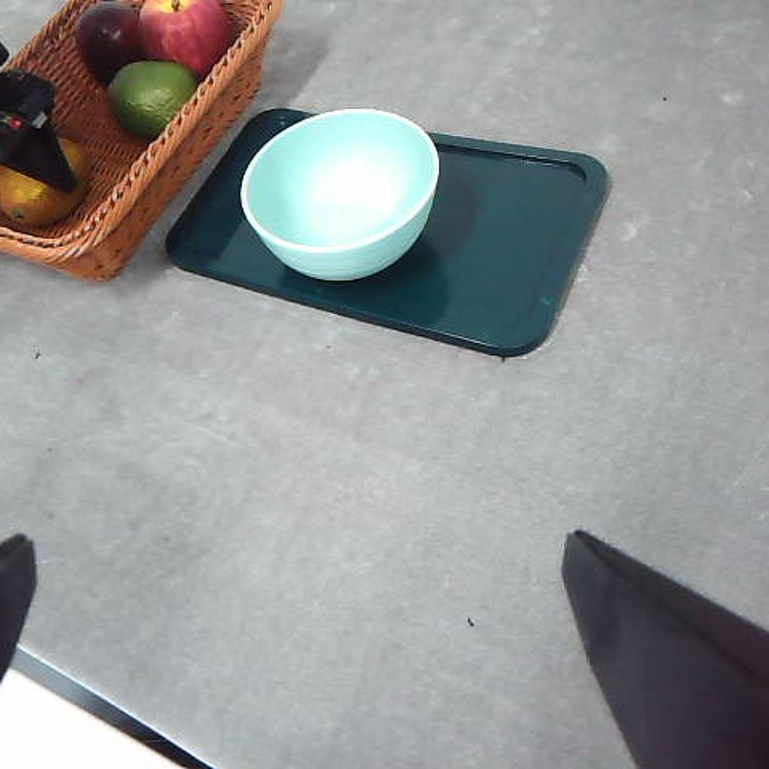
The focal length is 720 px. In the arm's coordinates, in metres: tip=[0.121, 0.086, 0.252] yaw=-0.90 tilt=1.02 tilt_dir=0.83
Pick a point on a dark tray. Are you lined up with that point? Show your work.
Dark tray: pixel (527, 241)
Where the gripper would land if lowered straight down: below the image
Gap right in the image ~ 0.088 m
Gap up in the image ~ 0.288 m
Image right, in the arm's axes = (cos(yaw), sin(yaw)) = (cos(-0.90), sin(-0.90)) = (0.622, -0.783)
Image up, in the arm's axes = (-sin(yaw), cos(yaw)) = (0.783, 0.622)
Move = gap right * image right + gap up * image up = 0.088 * (0.622, -0.783) + 0.288 * (0.783, 0.622) = (0.280, 0.110) m
Goal = tip + move = (0.121, 0.086) + (0.280, 0.110) = (0.401, 0.196) m
Length of the move = sqrt(0.280**2 + 0.110**2) = 0.301 m
Lined up (within 0.02 m)? 0.301 >= 0.02, so no
